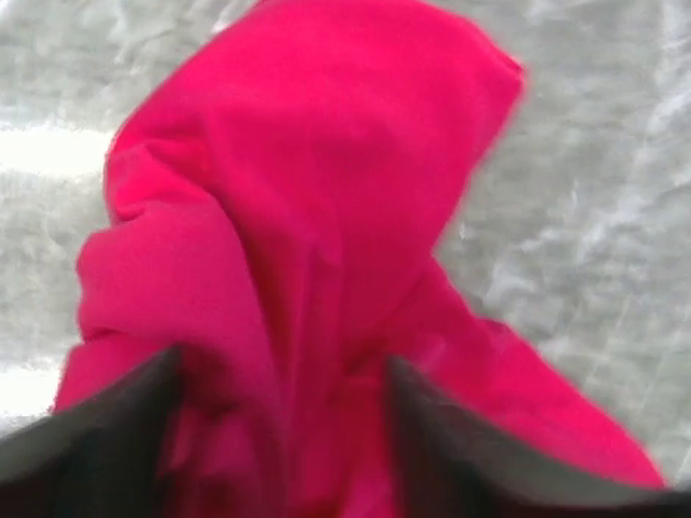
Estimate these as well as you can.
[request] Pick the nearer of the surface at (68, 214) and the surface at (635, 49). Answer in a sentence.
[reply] That would be the surface at (68, 214).
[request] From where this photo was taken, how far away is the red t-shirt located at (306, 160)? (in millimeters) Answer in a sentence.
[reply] I'd say 186 millimetres.
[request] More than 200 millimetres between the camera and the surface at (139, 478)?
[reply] No
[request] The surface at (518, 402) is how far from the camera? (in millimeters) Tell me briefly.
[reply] 250 millimetres.
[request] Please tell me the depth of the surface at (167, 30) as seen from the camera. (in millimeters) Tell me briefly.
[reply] Approximately 215 millimetres.
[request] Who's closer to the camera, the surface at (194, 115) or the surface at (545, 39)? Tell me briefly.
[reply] Looks like the surface at (194, 115).
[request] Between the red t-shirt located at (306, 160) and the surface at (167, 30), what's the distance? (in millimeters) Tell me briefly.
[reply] Around 81 millimetres, point to point.
